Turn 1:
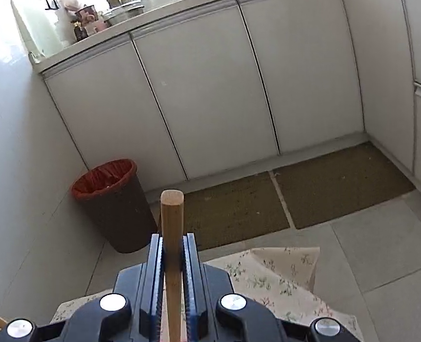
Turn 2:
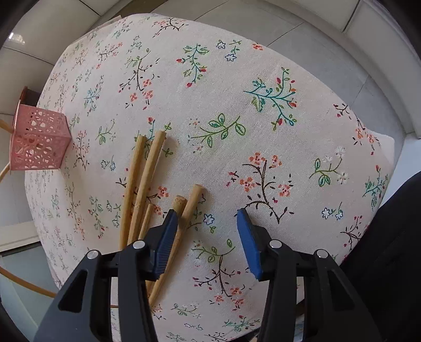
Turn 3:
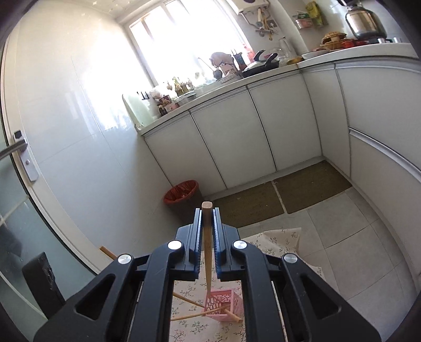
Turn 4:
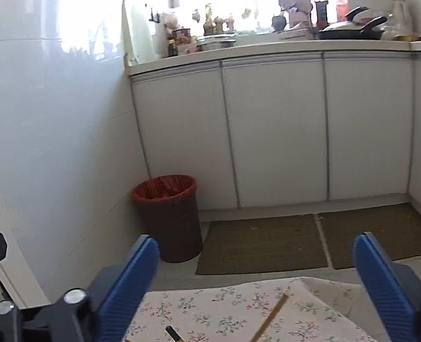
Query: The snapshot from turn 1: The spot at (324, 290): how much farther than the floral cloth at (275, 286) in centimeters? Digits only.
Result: 23.7
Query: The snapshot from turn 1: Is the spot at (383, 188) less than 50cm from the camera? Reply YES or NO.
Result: NO
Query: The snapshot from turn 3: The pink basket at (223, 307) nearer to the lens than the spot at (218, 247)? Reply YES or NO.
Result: NO
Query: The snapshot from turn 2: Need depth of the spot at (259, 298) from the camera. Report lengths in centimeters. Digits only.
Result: 11.7
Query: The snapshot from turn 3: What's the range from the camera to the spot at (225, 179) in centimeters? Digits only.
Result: 120.8
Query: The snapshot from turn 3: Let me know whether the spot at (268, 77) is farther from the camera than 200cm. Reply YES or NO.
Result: NO
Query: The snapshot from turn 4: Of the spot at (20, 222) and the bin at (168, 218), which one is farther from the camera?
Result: bin at (168, 218)
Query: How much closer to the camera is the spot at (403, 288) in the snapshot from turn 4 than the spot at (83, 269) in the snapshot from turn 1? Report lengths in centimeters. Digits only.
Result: 93.2
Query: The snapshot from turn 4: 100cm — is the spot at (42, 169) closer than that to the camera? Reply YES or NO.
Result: YES
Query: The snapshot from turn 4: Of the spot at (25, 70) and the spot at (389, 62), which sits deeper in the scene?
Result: spot at (389, 62)
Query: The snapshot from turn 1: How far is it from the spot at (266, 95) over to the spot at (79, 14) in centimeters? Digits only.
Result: 109.4
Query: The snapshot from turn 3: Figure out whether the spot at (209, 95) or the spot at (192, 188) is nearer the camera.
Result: spot at (209, 95)
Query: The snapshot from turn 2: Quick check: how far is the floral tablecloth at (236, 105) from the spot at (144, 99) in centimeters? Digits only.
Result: 8.9
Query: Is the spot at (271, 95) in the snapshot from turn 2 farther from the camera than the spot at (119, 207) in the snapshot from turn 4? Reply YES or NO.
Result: NO
